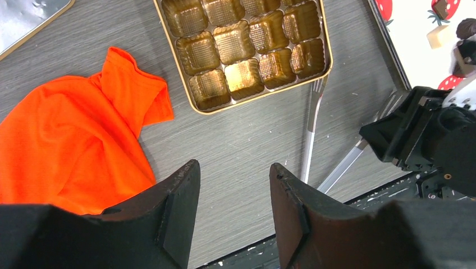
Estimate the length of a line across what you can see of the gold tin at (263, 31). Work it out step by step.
True size ≈ 18.2 cm
Edge pixels: (175, 59), (323, 12)
Size in the image = √((323 − 175)² + (59 − 12)²) = 155 px
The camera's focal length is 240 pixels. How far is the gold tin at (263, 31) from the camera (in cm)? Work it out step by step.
Distance from the camera = focal length × true size ÷ size in the image = 240 × 18.2 ÷ 155 = 28.2 cm
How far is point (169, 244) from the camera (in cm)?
8.3
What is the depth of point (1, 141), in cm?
29.3
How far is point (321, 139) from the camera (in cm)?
38.3
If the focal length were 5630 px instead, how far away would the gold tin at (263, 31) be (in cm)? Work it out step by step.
Distance from the camera = focal length × true size ÷ size in the image = 5630 × 18.2 ÷ 155 = 661.1 cm
